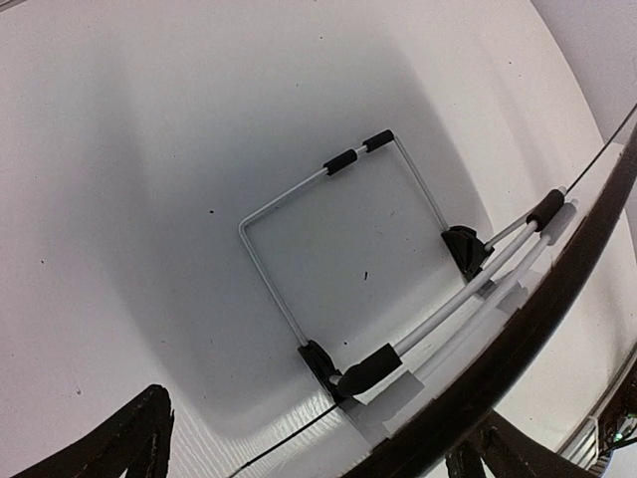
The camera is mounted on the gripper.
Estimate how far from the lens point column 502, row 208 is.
It's 310 mm away.
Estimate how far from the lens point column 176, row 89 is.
It's 237 mm away.
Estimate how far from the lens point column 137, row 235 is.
It's 215 mm away.
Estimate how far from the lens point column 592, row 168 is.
It's 391 mm away.
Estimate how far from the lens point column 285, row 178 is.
It's 250 mm away.
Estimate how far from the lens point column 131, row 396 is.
It's 196 mm away.
